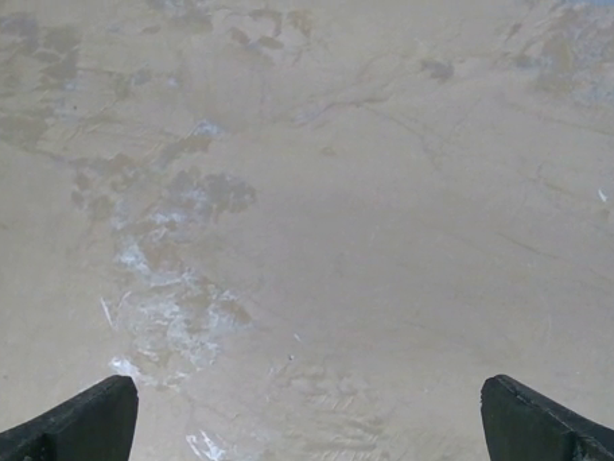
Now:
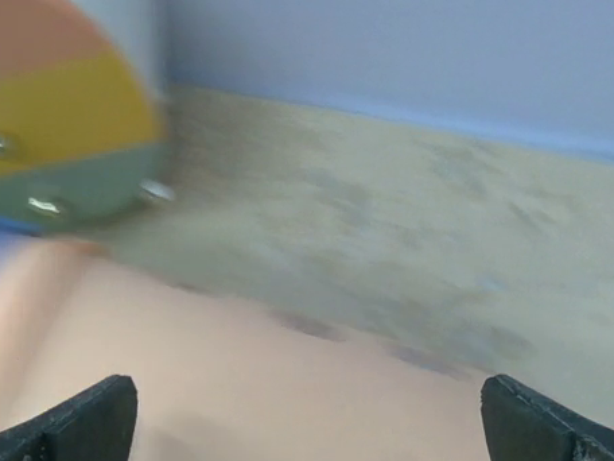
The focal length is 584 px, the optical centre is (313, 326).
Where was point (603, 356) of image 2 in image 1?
[332, 193]
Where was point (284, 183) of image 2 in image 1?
out of view
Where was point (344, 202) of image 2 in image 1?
[49, 52]
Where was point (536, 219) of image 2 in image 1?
[263, 45]
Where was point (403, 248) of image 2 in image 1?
[116, 98]
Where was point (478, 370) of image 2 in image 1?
[199, 226]
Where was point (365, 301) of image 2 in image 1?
[75, 165]
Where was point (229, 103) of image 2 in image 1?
out of view
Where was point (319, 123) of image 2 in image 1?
out of view
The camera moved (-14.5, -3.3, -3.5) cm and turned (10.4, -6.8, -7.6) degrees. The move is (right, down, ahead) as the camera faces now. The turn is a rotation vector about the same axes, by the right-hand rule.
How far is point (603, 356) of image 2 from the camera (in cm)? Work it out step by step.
Match in image 1: (332, 193)
Lens distortion: small
Without the rotation = (332, 193) rotated by (-10.4, 6.8, 7.6) degrees = (411, 308)
Shift in x = 411 - 603 = -192 px
Pixels from centre = 411 - 313 = 98 px
Depth = (focal length × move right - pixels from centre × move ahead) / shift = (584 × (-14.5) - 98 × (-3.5)) / (-192) = (-8468 - (-343)) / (-192) = -8125 / (-192) = 42.3 cm
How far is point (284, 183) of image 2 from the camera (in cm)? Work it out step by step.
Match in image 1: out of view, so can't triangulate
Estimated depth ≈ 52.9 cm
